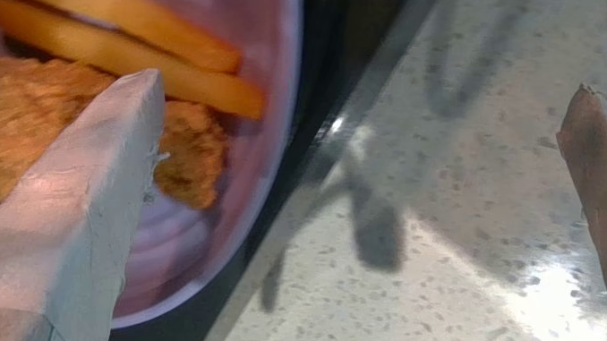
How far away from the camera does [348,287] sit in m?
0.224

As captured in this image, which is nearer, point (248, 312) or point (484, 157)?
point (484, 157)

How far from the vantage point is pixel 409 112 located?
19.1 centimetres

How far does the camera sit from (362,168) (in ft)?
0.674

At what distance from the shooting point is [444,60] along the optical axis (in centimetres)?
18.0

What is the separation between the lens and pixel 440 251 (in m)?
0.202

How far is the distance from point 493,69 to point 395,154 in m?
0.044

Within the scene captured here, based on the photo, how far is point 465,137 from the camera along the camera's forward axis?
0.608ft

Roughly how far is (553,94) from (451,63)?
0.104 feet

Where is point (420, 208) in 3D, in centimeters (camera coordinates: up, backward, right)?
(-1.3, -20.1, 4.0)

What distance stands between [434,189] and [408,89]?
35 mm

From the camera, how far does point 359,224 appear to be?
0.213 m

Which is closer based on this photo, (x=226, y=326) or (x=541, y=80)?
(x=541, y=80)

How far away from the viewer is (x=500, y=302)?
19.8 centimetres

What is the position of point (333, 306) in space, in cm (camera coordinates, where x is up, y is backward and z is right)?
(-5.3, -23.1, 1.2)

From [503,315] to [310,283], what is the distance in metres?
0.074

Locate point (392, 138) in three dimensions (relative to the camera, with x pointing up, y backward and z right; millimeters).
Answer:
(11, -196, 30)

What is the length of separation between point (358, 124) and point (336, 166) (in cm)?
1.9

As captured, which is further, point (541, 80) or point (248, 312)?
point (248, 312)

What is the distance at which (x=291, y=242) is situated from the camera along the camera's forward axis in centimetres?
22.9

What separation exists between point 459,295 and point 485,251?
2.0cm
